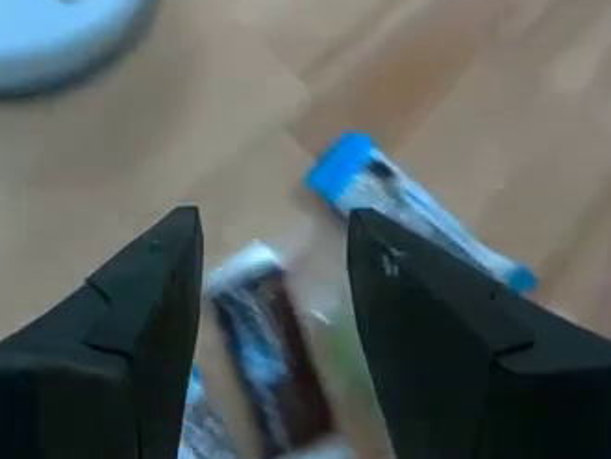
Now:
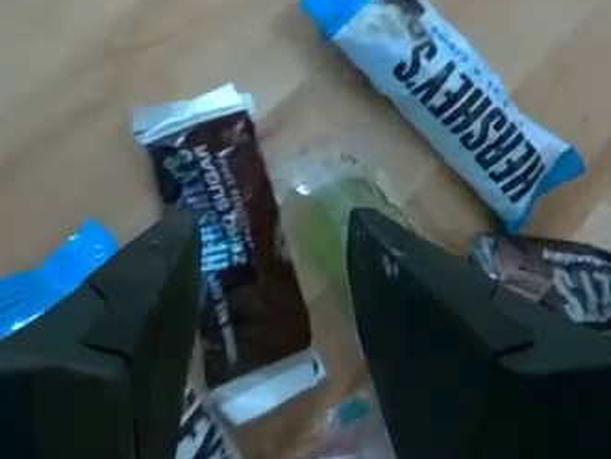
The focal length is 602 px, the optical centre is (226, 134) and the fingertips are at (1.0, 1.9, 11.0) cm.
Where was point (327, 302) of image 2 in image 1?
[349, 398]
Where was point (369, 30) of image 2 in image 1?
[358, 195]
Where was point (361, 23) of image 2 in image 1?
[352, 189]
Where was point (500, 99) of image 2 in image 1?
[461, 237]
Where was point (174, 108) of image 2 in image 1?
[225, 262]
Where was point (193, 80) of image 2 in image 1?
[236, 242]
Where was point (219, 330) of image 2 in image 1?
[267, 422]
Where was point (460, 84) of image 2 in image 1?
[429, 229]
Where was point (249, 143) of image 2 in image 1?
[280, 288]
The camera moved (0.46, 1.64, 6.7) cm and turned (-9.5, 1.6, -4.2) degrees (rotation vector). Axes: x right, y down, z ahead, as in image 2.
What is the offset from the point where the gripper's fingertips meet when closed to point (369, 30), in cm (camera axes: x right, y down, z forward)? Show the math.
Same point in image 1: (358, 195)
Lens distortion: small
With the camera's turn undone = (358, 195) rotated by (9.5, -1.6, 4.2) degrees = (339, 104)
Parallax in y = 104 - 30 = 74 px
Pixels from centre = 104 - 134 = -30 px
Depth = (focal length · move down - pixels from centre · move ahead) / parallax = (602 · 1.64 - (-30) · 6.7) / 74 = (987.28 - (-201)) / 74 = 1188.28 / 74 = 16.1 cm
Right of the camera = (x - centre x) · depth / focal length = (369 - 226) · 16.1 / 602 = 3.8 cm
Down from the camera = (y - centre y) · depth / focal length = (30 - 134) · 16.1 / 602 = -2.8 cm
From the fingertips = (right, down, depth) - fingertips = (3.8, -2.8, 16.1) - (1.0, 1.9, 11.0) = (2.8, -4.7, 5.1) cm
Between the fingers? no
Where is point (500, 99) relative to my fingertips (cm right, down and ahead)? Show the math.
Same point in image 1: (461, 237)
Lens distortion: small
With the camera's turn undone = (461, 237) rotated by (9.5, -1.6, 4.2) degrees = (434, 152)
Parallax in x = 434 - 500 = -66 px
Pixels from centre = 434 - 226 = 208 px
Depth = (focal length · move right - pixels from centre · move ahead) / parallax = (602 · 0.46 - 208 · 6.7) / (-66) = (276.92 - 1393.6) / (-66) = -1116.68 / (-66) = 16.9 cm
Right of the camera = (x - centre x) · depth / focal length = (500 - 226) · 16.9 / 602 = 7.7 cm
Down from the camera = (y - centre y) · depth / focal length = (99 - 134) · 16.9 / 602 = -1.0 cm
From the fingertips = (right, down, depth) - fingertips = (7.7, -1.0, 16.9) - (1.0, 1.9, 11.0) = (6.7, -2.9, 5.9) cm
Between the fingers? no
